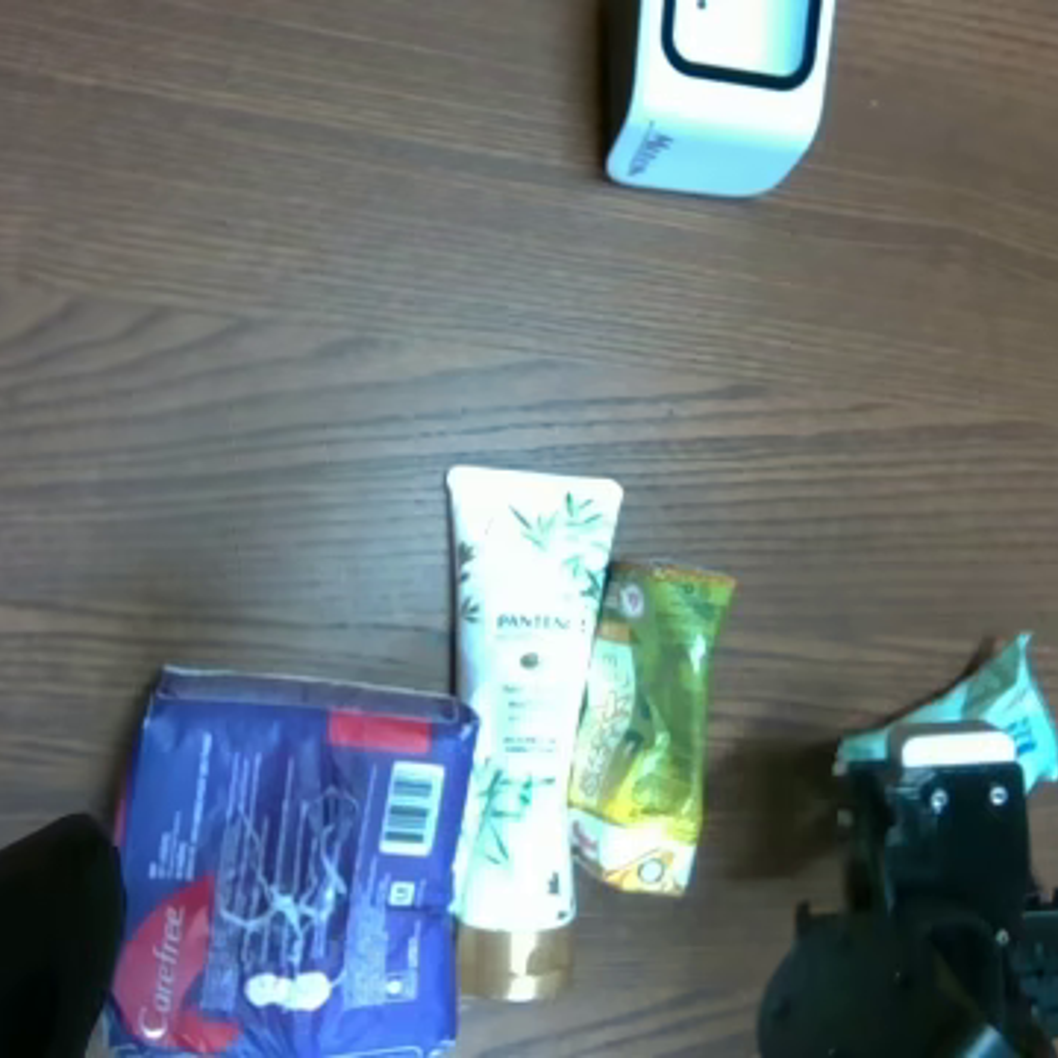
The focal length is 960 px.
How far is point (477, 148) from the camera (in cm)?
43.7
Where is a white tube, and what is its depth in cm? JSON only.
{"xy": [533, 518], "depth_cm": 41.4}
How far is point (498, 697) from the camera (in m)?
0.386
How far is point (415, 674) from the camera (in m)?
0.410
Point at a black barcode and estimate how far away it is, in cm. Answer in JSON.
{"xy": [415, 789], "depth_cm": 35.2}
